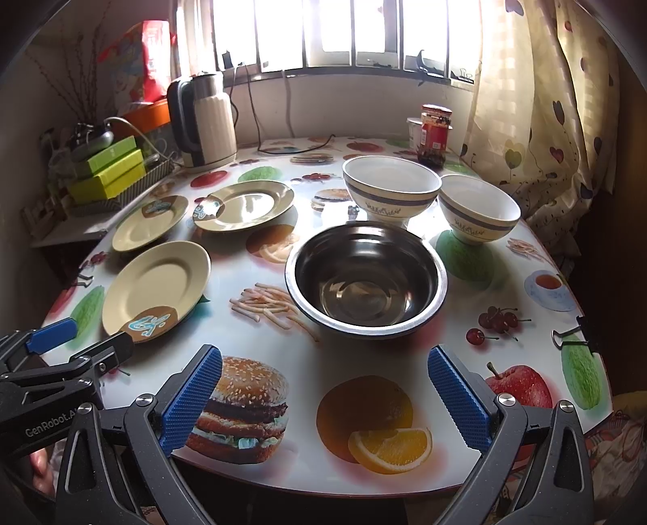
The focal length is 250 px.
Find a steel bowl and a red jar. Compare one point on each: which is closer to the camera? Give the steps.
Steel bowl: at (366, 279), depth ≈ 23.1 cm
Red jar: at (435, 135), depth ≈ 41.7 cm
Compare the depths: 23.1 < 41.7
Answer: steel bowl
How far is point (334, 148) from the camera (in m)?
0.557
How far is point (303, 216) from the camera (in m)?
0.322
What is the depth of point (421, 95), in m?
0.545
